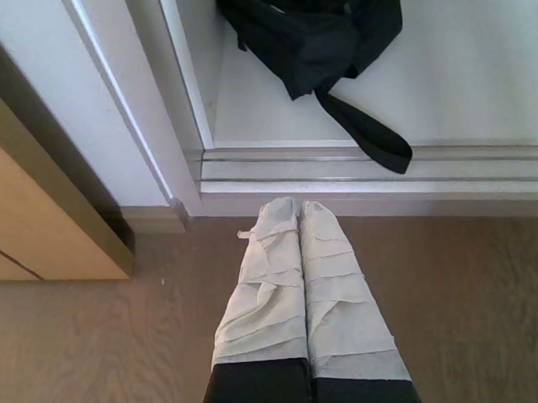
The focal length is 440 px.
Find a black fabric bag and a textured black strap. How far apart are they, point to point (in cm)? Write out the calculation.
Black fabric bag: at (318, 29), depth ≈ 70.4 cm
Textured black strap: at (380, 142), depth ≈ 70.7 cm
Gap across the image ≈ 20.8 cm
Depth gap = 70.7 − 70.4 = 0.3 cm
Distance = √(gap across the image² + depth gap²) = √(20.8² + 0.3²) = 20.8 cm
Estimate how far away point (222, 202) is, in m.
0.74
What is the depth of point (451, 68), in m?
0.78
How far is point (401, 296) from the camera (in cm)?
69.1
